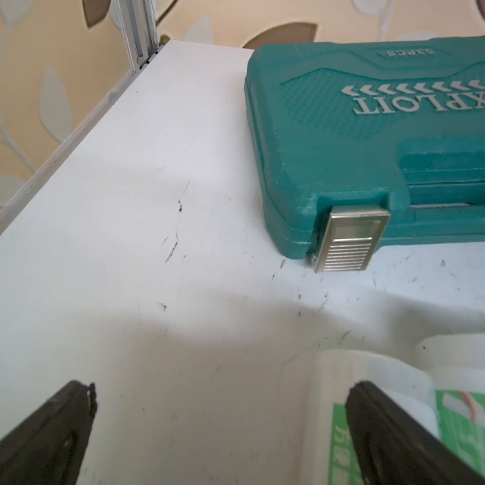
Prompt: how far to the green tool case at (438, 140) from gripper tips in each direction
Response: Looks like 0.133 metres right, 0.065 metres up and 0.111 metres forward.

